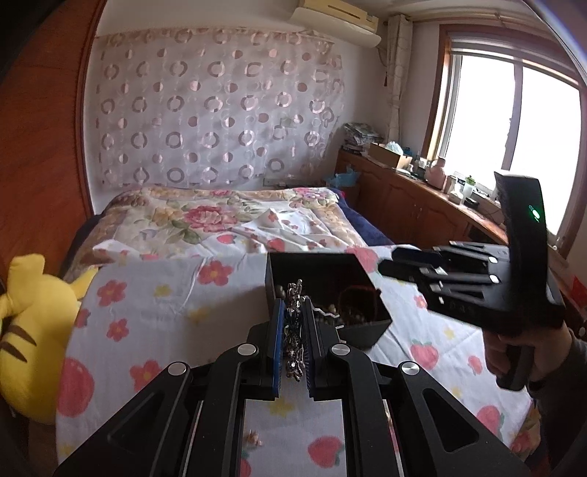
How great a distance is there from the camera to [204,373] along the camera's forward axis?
69 mm

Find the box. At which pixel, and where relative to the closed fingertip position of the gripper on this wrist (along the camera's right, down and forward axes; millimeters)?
(278, 271), offset (-20, -5, 173)

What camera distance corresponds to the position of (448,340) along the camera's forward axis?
0.883ft

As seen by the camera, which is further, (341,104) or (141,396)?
(341,104)

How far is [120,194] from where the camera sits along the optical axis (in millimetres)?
1013

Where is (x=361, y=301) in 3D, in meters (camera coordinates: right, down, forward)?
(0.088, 0.067, 0.277)

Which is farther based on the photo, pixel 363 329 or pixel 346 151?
pixel 346 151

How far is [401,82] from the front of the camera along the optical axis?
153.8 cm

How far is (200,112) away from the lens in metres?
1.506

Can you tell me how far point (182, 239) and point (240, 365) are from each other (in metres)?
0.885

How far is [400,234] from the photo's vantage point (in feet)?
5.181

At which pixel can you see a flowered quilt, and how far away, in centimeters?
(206, 217), 102.8 centimeters

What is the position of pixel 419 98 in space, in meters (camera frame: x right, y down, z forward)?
(1.175, -1.412, 1.510)

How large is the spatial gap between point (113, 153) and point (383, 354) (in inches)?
87.74

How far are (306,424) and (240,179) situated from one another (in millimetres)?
2068

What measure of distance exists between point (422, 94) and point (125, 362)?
8.043ft

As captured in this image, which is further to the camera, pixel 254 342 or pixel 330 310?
pixel 330 310

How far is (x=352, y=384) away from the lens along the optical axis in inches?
2.42

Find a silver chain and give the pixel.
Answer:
(293,319)

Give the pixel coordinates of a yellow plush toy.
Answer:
(26,330)

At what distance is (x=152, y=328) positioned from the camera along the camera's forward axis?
0.226 metres
